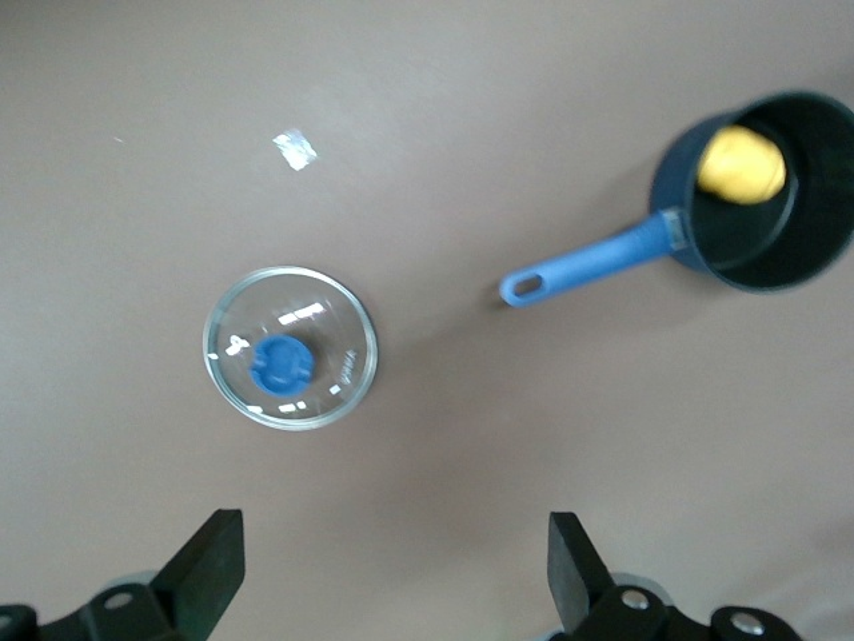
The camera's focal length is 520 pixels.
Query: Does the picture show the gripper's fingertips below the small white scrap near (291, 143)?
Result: Yes.
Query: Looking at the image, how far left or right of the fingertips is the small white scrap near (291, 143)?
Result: Left 12.1 cm.
